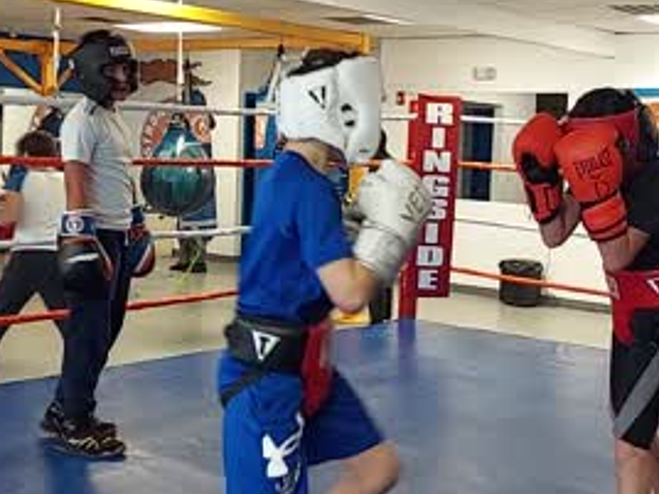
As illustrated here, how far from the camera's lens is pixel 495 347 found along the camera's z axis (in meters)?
4.63

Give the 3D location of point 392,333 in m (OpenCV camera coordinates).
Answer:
(0.28, 0.38, 4.85)

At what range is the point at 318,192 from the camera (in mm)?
1742

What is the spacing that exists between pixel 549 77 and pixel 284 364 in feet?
24.9

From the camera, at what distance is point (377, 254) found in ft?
5.68

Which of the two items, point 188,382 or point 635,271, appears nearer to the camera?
point 635,271

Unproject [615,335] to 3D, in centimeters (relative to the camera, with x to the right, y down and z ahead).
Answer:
(62, 19, 228)

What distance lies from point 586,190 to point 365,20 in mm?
6668

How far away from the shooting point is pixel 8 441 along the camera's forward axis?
319cm

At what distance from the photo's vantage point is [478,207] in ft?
31.2

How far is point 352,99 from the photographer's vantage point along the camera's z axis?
1.82m

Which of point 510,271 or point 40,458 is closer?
point 40,458

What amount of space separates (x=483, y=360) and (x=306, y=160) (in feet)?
8.94

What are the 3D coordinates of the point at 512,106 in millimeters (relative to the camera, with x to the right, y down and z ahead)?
(1619, -1242, 9410)

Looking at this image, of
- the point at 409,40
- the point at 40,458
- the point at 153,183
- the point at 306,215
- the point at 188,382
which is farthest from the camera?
the point at 409,40

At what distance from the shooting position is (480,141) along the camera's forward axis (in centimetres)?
957

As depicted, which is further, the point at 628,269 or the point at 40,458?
the point at 40,458

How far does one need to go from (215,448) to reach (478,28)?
5010mm

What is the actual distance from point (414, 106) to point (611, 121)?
3.02 metres

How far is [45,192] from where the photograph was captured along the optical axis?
4.48m

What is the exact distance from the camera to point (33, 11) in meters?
9.23

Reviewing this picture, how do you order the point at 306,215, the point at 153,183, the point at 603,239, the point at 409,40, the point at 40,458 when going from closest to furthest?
the point at 306,215, the point at 603,239, the point at 40,458, the point at 153,183, the point at 409,40

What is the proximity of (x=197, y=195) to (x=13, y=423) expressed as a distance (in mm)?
4289
